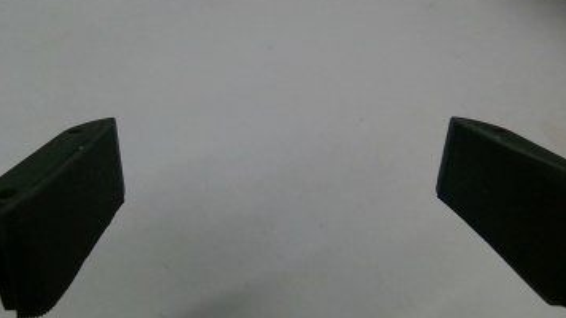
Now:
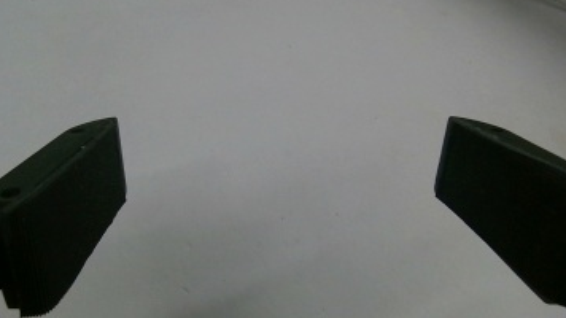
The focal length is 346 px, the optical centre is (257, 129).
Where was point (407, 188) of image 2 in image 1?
[398, 196]
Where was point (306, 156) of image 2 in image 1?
[291, 167]
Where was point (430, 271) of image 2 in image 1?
[423, 284]
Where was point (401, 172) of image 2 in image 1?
[391, 179]
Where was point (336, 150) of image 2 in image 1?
[322, 159]
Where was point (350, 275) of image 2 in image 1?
[340, 295]
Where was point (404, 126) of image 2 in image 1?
[393, 129]
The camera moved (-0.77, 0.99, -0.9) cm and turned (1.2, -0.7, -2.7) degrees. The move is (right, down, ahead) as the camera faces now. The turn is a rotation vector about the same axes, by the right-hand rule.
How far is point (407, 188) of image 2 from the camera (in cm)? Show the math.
Match in image 1: (398, 196)
Lens distortion: small
With the camera's turn undone = (398, 196) rotated by (-1.2, 0.7, 2.7) degrees = (400, 211)
Parallax in y = 211 − 188 = 23 px
Pixels from centre = 211 − 129 = 82 px
Depth = (focal length × move down − pixels from centre × move ahead) ÷ parallax = (346 × 0.99 − 82 × (-0.9)) ÷ 23 = (342.54 − (-73.8)) ÷ 23 = 416.34 ÷ 23 = 18.1 cm
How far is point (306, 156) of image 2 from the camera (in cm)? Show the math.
Match in image 1: (291, 167)
Lens distortion: small
With the camera's turn undone = (291, 167) rotated by (-1.2, 0.7, 2.7) degrees = (293, 176)
Parallax in y = 176 − 156 = 20 px
Pixels from centre = 176 − 129 = 47 px
Depth = (focal length × move down − pixels from centre × move ahead) ÷ parallax = (346 × 0.99 − 47 × (-0.9)) ÷ 20 = (342.54 − (-42.3)) ÷ 20 = 384.84 ÷ 20 = 19.2 cm
